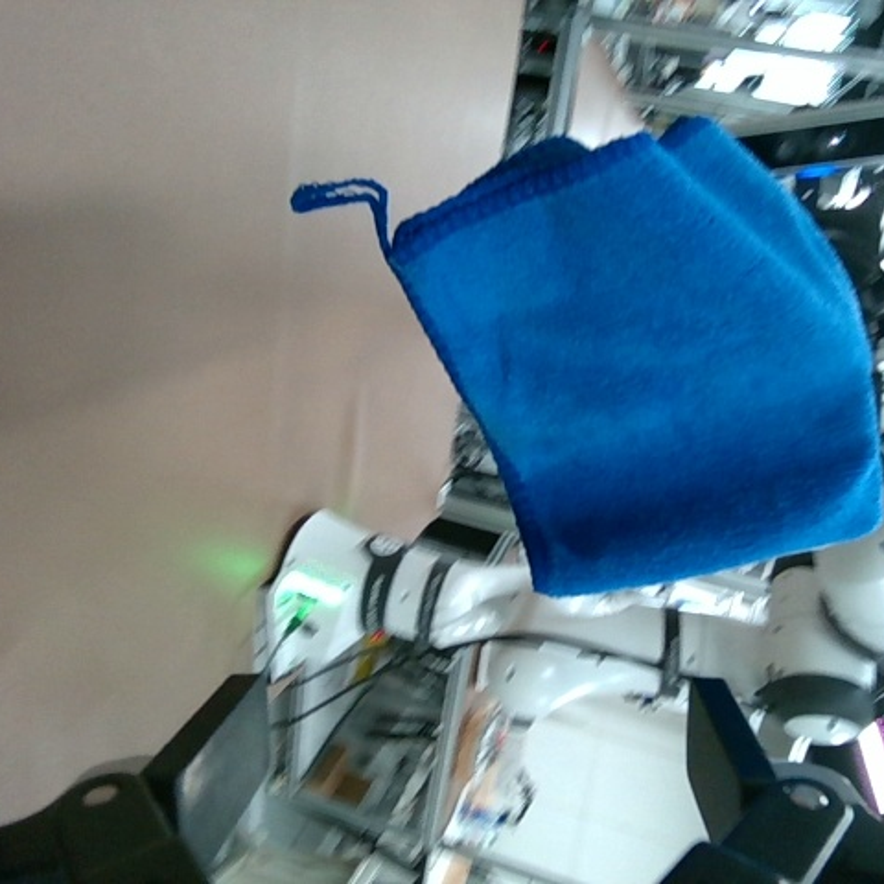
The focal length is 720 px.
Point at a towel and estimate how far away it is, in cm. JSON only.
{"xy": [638, 314], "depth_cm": 21.1}
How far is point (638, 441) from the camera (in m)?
0.227
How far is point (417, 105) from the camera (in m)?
0.967
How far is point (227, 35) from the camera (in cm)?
57.6
